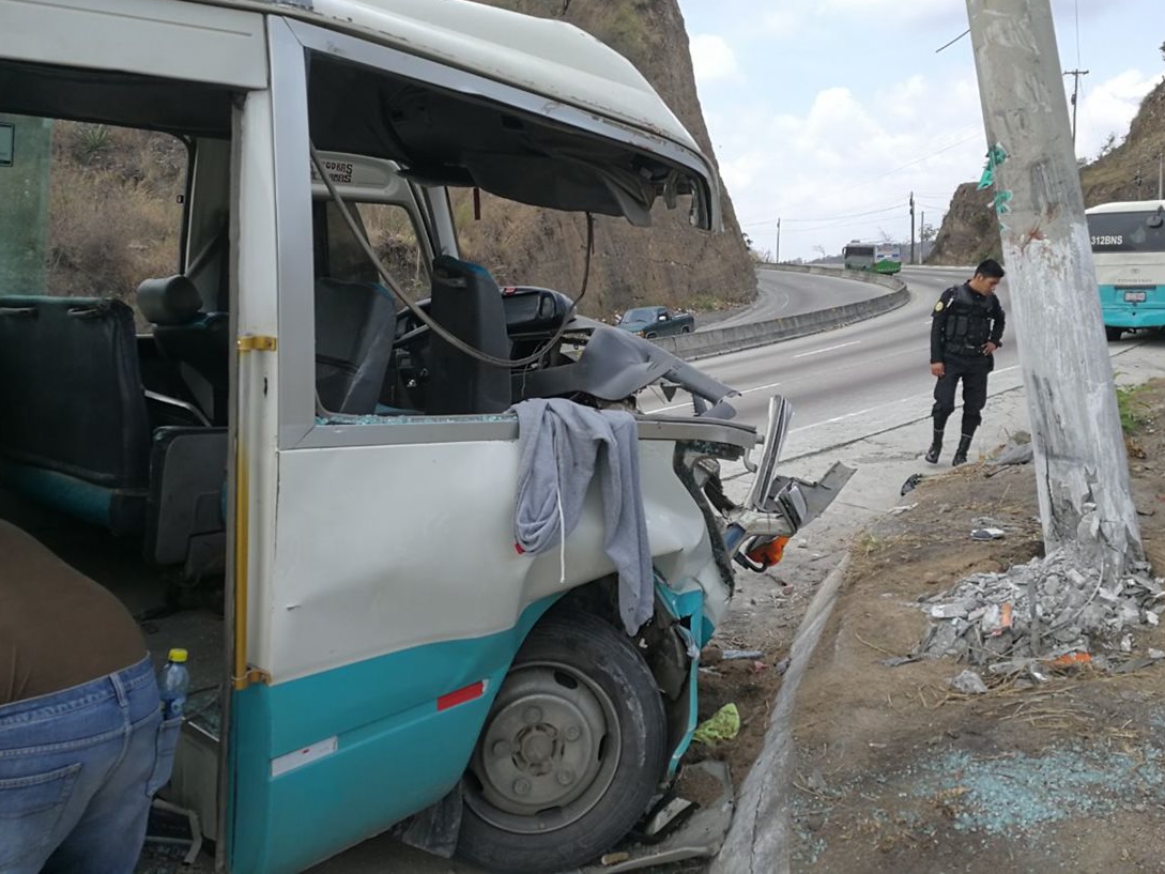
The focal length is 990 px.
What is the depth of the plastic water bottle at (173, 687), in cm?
207.2
